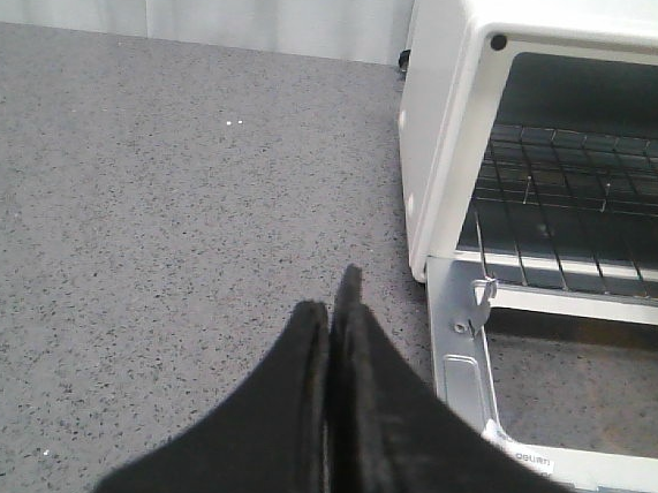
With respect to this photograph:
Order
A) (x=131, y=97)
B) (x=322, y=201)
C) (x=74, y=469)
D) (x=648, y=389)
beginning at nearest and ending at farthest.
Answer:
(x=74, y=469)
(x=648, y=389)
(x=322, y=201)
(x=131, y=97)

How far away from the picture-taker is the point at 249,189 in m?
0.477

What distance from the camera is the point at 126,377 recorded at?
13.23 inches

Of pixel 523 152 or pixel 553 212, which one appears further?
pixel 523 152

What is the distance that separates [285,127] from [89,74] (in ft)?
0.750

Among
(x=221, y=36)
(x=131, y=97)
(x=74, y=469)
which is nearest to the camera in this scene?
(x=74, y=469)

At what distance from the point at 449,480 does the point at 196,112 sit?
54.8 cm

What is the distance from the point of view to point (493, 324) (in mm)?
384

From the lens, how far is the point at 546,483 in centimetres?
6.2

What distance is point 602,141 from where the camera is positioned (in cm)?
49.6

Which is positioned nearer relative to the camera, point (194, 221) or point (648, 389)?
point (648, 389)

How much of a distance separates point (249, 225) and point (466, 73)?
0.223m

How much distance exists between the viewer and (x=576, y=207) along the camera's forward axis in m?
0.443

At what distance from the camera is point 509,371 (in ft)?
1.174

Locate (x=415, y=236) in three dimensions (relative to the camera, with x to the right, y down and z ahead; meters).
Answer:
(0.056, -0.006, 0.367)

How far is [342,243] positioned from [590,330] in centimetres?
18.4

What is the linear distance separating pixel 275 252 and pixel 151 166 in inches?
6.00

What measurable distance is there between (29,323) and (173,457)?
0.342 m

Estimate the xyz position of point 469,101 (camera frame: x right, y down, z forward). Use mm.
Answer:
(73, -75, 291)

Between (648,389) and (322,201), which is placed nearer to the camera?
(648,389)

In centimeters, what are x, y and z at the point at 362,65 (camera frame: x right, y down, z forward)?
(4.1, -22.2, 68.0)

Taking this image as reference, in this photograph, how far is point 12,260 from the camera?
15.64 inches

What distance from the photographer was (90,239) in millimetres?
418
